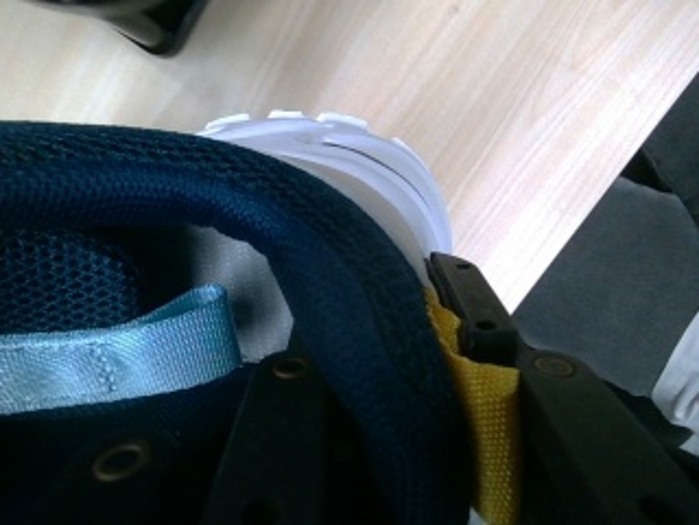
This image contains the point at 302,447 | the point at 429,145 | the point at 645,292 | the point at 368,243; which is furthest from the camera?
the point at 645,292

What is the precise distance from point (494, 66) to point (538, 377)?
263 millimetres

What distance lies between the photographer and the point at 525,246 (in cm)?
31.9

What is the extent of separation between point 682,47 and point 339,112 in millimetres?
218

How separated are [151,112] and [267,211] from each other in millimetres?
243

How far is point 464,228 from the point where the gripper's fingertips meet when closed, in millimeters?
212

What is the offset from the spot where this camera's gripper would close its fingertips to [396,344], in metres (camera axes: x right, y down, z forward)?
(-0.004, 0.006, -0.041)

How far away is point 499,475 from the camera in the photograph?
7.0 centimetres

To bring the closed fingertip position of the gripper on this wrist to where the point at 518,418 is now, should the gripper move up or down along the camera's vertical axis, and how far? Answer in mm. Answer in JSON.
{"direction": "down", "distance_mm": 17}

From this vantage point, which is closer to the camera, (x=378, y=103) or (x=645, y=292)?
(x=378, y=103)

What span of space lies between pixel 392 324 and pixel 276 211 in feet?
0.085

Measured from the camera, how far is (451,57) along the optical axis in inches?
11.21

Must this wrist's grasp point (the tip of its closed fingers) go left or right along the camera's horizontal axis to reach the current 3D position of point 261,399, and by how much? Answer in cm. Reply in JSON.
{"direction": "left", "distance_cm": 2.3}

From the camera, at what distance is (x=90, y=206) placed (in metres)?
0.075

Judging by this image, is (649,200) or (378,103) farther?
(649,200)

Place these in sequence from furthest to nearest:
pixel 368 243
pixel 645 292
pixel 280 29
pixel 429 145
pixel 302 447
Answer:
pixel 645 292 > pixel 429 145 > pixel 280 29 > pixel 368 243 > pixel 302 447

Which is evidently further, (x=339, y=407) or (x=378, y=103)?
(x=378, y=103)

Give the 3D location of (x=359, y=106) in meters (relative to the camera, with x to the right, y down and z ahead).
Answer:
(0.006, -0.096, 0.290)

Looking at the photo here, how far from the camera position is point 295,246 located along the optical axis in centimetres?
7.6

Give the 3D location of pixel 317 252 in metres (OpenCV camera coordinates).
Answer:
(-0.005, -0.002, 0.075)

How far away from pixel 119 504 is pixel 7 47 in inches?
12.18

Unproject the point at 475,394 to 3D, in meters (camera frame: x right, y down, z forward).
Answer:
(0.019, 0.020, 0.071)

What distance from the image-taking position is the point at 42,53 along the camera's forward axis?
0.876ft

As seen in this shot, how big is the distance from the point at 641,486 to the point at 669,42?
33.4 cm

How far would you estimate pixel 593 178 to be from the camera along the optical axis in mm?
310

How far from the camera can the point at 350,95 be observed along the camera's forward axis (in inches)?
11.33

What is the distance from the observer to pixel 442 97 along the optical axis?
0.291 m
